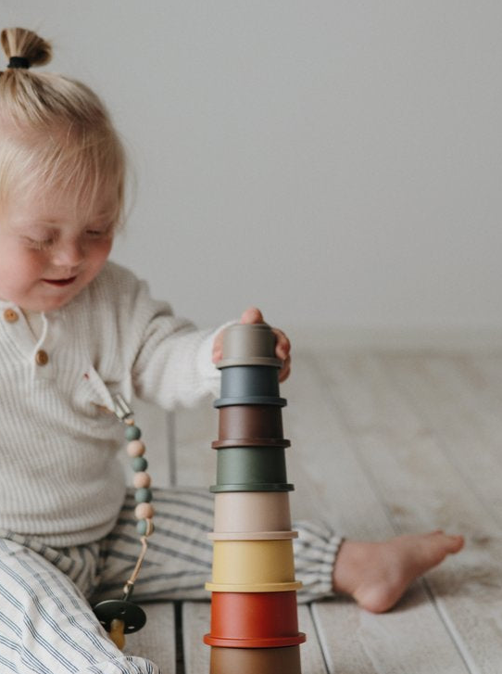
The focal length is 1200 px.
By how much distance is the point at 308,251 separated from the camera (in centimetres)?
271

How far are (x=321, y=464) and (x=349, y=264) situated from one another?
1.02 meters

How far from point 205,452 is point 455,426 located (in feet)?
1.46

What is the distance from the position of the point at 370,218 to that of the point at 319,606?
1543 mm

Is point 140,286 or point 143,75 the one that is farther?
point 143,75

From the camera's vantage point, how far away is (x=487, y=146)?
2.70 metres

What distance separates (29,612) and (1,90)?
48 cm

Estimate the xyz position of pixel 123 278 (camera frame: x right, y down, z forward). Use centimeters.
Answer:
(-14, -6, 129)

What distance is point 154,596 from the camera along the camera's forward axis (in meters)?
1.29

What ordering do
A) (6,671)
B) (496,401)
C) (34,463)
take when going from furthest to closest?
(496,401) > (34,463) > (6,671)

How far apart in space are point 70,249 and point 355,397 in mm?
1146

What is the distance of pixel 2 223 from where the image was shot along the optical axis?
112cm

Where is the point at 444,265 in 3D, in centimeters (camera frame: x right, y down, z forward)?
(44, -16, 275)

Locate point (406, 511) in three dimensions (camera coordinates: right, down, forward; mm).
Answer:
(201, 226, 1571)

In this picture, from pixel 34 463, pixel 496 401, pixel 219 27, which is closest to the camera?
pixel 34 463

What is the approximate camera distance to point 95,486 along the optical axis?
1252 mm

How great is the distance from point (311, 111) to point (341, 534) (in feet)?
4.58

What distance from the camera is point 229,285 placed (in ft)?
8.87

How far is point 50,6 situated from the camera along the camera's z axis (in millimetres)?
2526

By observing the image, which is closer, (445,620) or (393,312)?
(445,620)

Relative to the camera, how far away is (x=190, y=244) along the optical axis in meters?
2.68

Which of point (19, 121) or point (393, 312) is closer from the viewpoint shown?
point (19, 121)

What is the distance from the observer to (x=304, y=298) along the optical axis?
2723 mm
